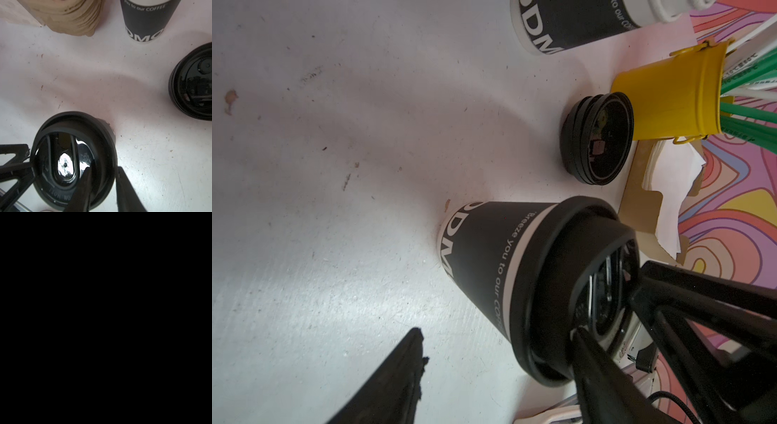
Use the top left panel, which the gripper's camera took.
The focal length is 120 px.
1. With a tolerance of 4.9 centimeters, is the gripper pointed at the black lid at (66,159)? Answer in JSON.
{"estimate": true}
